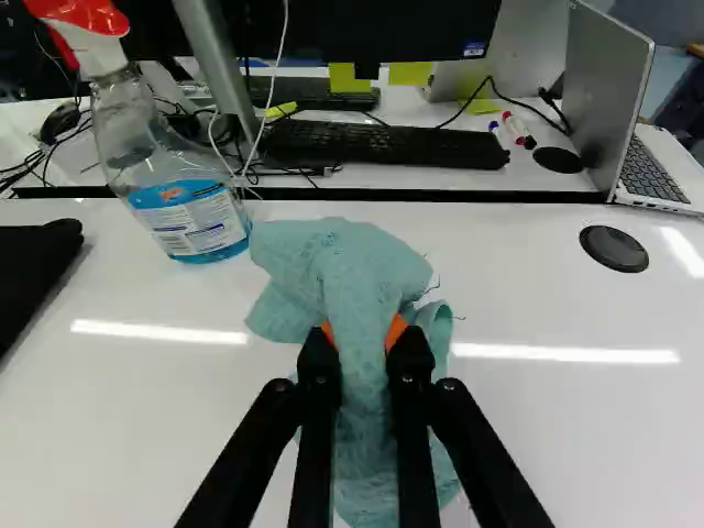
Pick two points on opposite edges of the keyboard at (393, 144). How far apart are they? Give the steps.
Real size: about 43.8 cm
Opposite edges: (261, 141), (501, 147)
Size in the image = sqrt((501 - 261)^2 + (147 - 141)^2) = 240 px
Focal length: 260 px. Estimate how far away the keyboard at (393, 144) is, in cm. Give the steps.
Distance = focal length * real size / size in the image = 260 * 43.8 / 240 = 47.5 cm
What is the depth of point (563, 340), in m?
0.293
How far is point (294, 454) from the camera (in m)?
0.227
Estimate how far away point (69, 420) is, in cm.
24.4
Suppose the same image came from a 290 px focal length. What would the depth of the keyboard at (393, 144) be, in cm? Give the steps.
Distance = focal length * real size / size in the image = 290 * 43.8 / 240 = 52.9 cm
